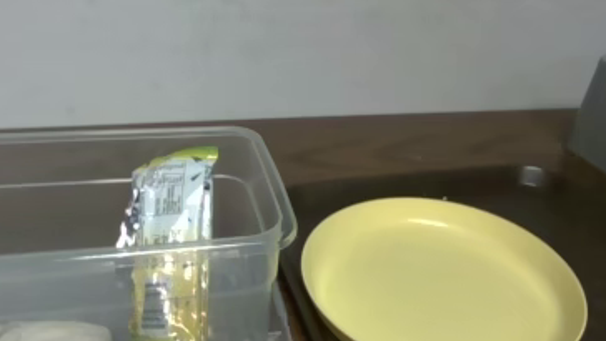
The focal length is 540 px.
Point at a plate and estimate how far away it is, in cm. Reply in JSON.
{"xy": [448, 296], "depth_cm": 36.5}
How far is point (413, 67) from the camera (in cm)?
62.5
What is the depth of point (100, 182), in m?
0.343
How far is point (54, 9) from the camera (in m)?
0.516
